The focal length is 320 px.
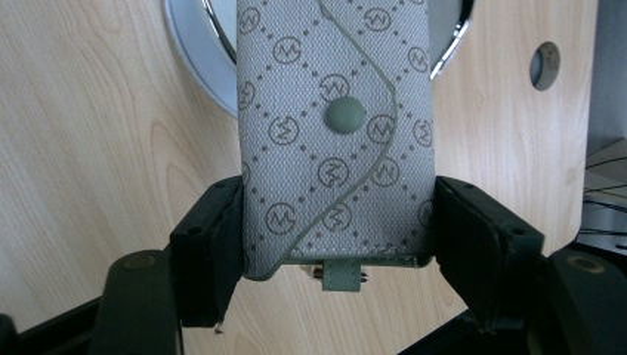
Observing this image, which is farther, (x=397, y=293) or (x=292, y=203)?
(x=397, y=293)

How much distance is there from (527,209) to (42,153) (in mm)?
458

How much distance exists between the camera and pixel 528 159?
359 millimetres

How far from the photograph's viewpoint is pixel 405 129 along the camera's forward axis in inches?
3.26

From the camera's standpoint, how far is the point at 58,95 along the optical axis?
17.6cm

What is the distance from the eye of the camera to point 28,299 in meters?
0.191

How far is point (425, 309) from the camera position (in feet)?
1.126

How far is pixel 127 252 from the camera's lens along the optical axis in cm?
20.8

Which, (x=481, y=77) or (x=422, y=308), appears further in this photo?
(x=422, y=308)

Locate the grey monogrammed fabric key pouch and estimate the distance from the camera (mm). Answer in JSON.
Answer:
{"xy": [337, 126], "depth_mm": 80}

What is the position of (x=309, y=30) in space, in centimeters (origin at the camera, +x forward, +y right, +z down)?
(8.1, -0.1, -3.8)

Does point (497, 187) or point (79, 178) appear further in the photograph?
point (497, 187)

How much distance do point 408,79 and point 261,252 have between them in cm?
5.9

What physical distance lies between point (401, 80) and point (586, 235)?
1.602 m

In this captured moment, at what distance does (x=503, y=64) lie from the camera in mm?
311

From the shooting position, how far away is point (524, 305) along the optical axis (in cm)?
6.7

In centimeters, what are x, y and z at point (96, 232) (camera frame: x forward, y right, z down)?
(19.9, -13.4, 3.4)

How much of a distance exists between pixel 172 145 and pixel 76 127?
52 millimetres
